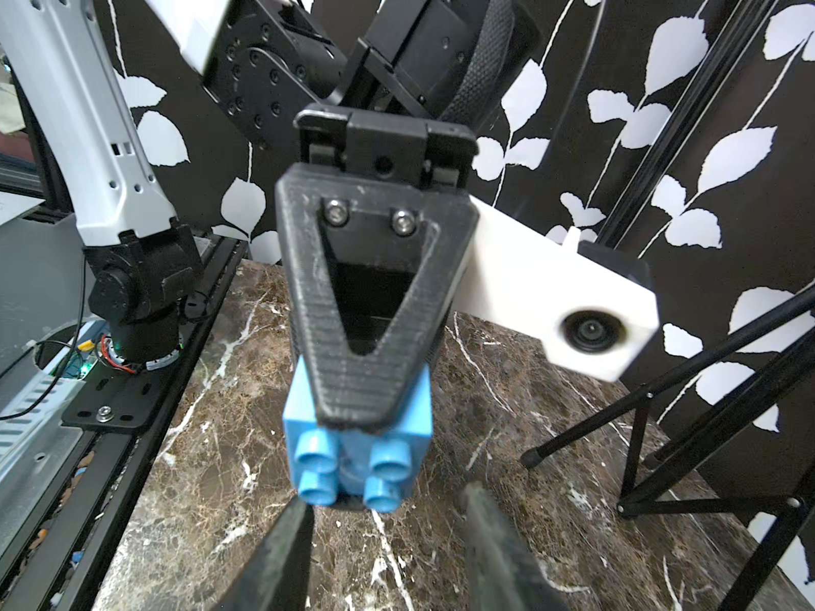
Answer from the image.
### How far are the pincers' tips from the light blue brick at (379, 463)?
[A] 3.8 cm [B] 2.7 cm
[B] 2.7 cm

